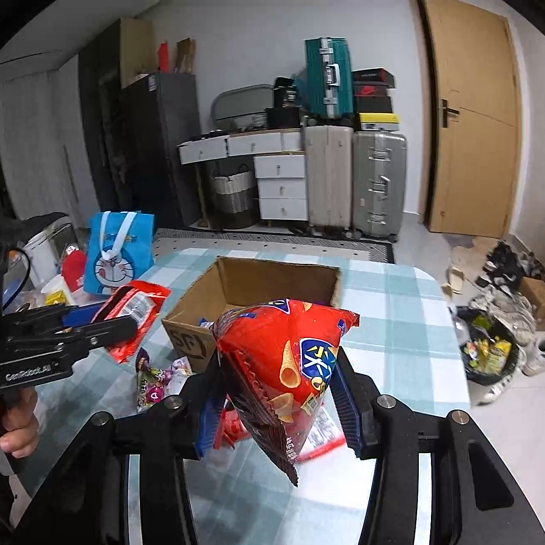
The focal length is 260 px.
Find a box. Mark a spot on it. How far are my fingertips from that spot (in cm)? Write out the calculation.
Where the fingertips would meet: pixel (280, 361), depth: about 12.9 cm
Box: pixel (235, 282), depth: about 47.1 cm
Forward = object depth - fingertip depth = 47.1 - 12.9 = 34.2 cm
Right of the fingertips: about -8.1 cm
Down from the fingertips: about -5.0 cm
Straight-line distance = sqrt(forward^2 + right^2 + down^2) = sqrt(34.2^2 + (-8.1)^2 + (-5.0)^2) = 35.5 cm
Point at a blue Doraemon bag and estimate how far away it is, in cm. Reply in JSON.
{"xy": [120, 237], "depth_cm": 66.0}
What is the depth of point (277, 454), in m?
0.100
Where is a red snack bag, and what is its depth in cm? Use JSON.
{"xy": [277, 349], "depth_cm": 9.8}
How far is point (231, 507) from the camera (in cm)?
21.2
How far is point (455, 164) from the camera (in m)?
1.912
